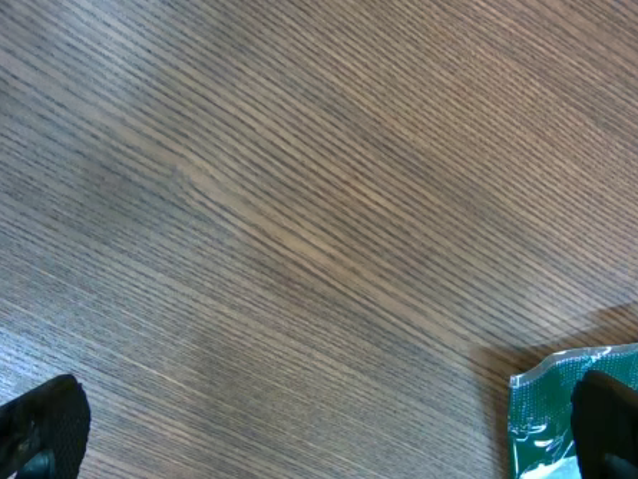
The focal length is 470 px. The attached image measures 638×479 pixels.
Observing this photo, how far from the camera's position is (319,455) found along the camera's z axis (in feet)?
0.562

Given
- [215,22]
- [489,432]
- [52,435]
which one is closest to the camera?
[52,435]

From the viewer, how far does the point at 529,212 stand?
0.167m

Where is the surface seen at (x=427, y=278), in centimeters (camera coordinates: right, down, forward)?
(3.9, 1.4, 16.7)

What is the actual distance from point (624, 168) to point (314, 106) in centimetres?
11.6

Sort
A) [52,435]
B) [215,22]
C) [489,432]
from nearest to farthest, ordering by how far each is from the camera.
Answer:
[52,435] < [215,22] < [489,432]

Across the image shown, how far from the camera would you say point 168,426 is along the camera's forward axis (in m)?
0.166

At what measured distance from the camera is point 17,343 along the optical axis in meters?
0.160

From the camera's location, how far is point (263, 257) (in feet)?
0.532

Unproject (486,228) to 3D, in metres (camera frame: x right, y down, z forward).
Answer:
(0.061, -0.004, 0.167)

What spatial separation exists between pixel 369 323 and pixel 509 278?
0.054 m

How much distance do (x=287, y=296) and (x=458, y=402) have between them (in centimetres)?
7.6

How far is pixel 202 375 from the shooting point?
0.165 meters

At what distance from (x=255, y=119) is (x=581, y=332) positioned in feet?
0.470

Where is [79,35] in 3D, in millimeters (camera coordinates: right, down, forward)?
(-77, -66, 151)

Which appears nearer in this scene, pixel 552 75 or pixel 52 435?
pixel 52 435

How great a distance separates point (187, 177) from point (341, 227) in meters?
0.055

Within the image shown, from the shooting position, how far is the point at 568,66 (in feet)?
0.533

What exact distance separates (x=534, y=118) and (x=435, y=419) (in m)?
0.116

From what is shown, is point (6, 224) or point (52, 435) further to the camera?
point (6, 224)

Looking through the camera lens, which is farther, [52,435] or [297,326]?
[297,326]

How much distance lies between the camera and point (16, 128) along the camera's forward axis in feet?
0.500

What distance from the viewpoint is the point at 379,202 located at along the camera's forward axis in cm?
16.3
